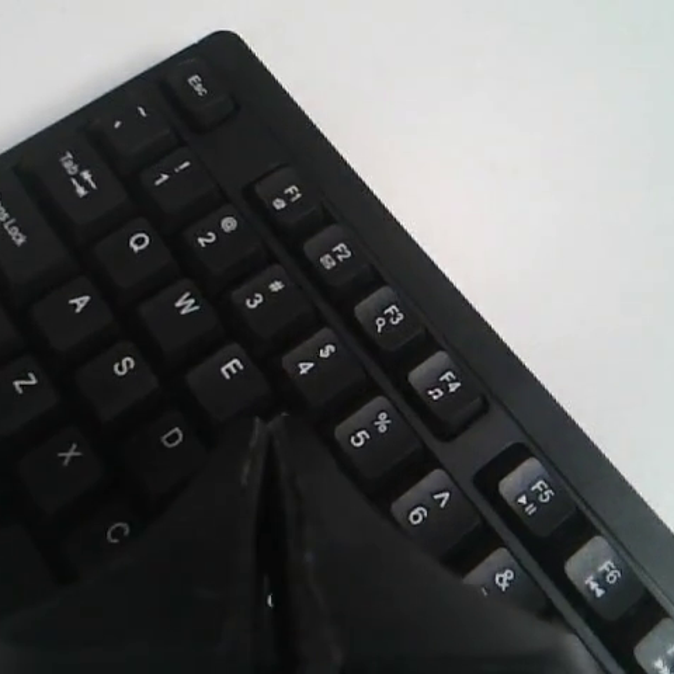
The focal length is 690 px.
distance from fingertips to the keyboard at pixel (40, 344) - 0.065 m.
